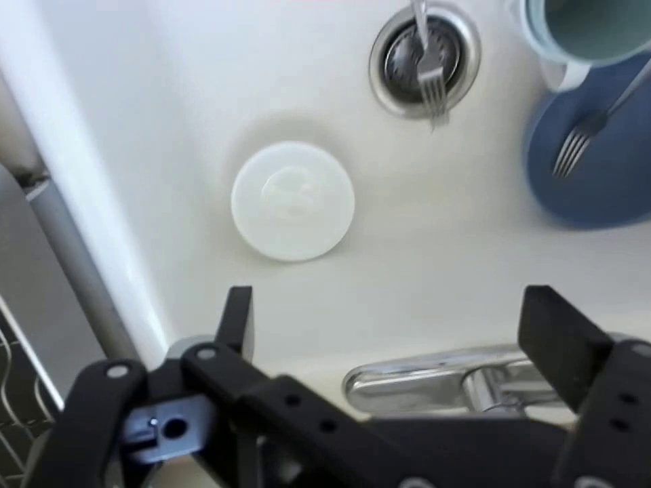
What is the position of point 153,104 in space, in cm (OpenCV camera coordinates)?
(-16.9, -13.7, 47.9)

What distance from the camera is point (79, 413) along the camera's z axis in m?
0.091

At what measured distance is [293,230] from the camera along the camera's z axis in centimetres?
57.8

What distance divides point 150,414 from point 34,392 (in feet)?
1.269

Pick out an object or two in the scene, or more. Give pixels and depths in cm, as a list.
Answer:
- white dish (293, 201): 56.8 cm

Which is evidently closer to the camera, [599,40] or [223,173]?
[599,40]

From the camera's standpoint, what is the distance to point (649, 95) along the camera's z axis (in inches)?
20.07

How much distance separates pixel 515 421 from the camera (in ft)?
0.322

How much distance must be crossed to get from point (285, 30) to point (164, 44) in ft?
0.398

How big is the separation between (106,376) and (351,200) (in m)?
0.473

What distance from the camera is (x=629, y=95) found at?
0.488 meters

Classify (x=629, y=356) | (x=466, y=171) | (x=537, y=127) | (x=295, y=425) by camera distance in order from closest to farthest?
(x=295, y=425), (x=629, y=356), (x=537, y=127), (x=466, y=171)

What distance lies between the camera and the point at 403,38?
51.6 cm

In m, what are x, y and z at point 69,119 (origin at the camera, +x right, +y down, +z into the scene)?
(-0.184, -0.090, 0.347)

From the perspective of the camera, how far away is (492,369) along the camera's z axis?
477 mm

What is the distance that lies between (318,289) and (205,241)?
5.92 inches

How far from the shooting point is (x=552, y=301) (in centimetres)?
14.8

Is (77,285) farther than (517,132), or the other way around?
(517,132)
